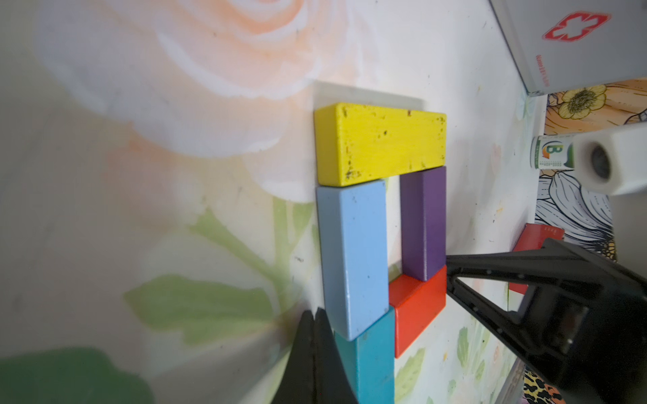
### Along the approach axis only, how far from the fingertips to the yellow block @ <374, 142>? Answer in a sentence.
Projected onto the approach axis, the distance from the fingertips to the yellow block @ <374, 142> comes to 32 mm.

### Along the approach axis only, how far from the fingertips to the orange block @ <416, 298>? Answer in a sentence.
Projected onto the approach axis, the distance from the fingertips to the orange block @ <416, 298> comes to 29 mm.

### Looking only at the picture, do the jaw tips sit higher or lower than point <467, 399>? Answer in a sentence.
The jaw tips are higher in the picture.

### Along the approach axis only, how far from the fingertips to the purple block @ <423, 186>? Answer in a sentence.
Projected onto the approach axis, the distance from the fingertips to the purple block @ <423, 186> comes to 51 mm.

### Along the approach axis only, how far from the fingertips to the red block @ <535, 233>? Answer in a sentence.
Projected onto the approach axis, the distance from the fingertips to the red block @ <535, 233> comes to 225 mm.

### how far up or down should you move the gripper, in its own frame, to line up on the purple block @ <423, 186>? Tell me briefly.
You'd move 36 mm up.

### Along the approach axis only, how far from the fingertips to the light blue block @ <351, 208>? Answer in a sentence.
Projected onto the approach axis, the distance from the fingertips to the light blue block @ <351, 208> comes to 16 mm.

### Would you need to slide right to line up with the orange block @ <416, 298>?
Yes

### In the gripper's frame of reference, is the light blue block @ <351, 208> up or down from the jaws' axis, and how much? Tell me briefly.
Move the gripper 43 mm up.

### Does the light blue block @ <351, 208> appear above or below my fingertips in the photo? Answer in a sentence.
In the photo, the light blue block @ <351, 208> is above the fingertips.

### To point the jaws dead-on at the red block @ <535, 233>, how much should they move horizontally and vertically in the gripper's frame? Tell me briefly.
It's 339 mm right and 119 mm down.

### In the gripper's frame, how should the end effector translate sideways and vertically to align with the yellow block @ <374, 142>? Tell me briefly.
Move the gripper 24 mm right and 64 mm up.

